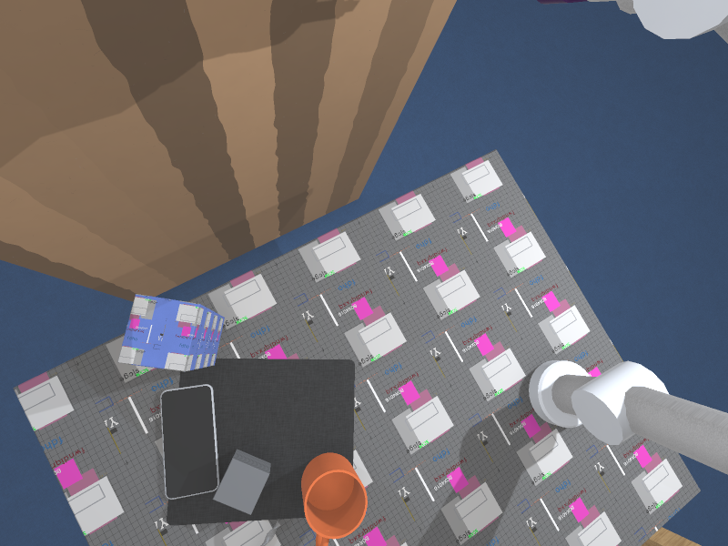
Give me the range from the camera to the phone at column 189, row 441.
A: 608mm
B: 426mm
A: 608mm
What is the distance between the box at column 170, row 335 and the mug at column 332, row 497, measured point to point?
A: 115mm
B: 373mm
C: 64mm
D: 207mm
B: 373mm
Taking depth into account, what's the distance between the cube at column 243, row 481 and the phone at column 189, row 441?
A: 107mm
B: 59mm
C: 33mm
A: 107mm
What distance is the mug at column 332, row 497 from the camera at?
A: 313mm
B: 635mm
B: 635mm
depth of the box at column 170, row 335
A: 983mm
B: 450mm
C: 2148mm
B: 450mm
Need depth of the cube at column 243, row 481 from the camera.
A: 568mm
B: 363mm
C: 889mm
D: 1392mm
A: 568mm
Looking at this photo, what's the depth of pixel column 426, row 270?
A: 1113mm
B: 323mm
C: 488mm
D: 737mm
D: 737mm
